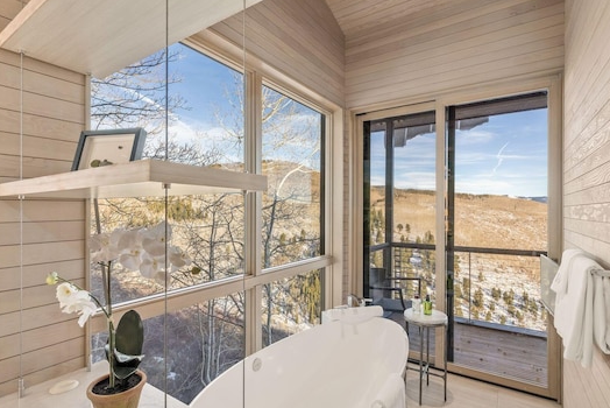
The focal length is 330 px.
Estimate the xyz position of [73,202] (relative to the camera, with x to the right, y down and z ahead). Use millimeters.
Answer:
(-883, -7, 1267)

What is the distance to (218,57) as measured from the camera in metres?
2.06

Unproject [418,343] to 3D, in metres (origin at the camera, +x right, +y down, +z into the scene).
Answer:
(1.04, 1.27, 3.07)

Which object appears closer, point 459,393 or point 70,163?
point 70,163

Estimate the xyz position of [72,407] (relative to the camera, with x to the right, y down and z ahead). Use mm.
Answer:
(-735, 642, 1056)

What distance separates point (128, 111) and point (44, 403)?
1.08 m

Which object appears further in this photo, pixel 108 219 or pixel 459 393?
pixel 459 393

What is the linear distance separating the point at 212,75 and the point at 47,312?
148 centimetres

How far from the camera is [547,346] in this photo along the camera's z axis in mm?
2525

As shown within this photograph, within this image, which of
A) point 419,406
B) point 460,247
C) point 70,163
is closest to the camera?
point 70,163

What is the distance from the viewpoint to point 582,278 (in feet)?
4.44

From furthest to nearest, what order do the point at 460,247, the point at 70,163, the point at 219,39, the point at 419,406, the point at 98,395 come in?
the point at 460,247 → the point at 419,406 → the point at 219,39 → the point at 70,163 → the point at 98,395

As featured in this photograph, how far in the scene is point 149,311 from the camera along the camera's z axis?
1.62 metres

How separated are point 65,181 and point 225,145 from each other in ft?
4.24

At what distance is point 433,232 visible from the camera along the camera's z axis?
9.83 feet

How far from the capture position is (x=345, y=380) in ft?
7.53

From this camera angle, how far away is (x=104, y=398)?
0.89m

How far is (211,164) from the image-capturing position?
1990 millimetres

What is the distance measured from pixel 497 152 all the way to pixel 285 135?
1.73m

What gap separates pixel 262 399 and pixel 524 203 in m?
2.36

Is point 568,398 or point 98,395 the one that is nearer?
point 98,395

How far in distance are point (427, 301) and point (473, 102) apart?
169cm

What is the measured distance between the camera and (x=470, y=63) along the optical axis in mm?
2714
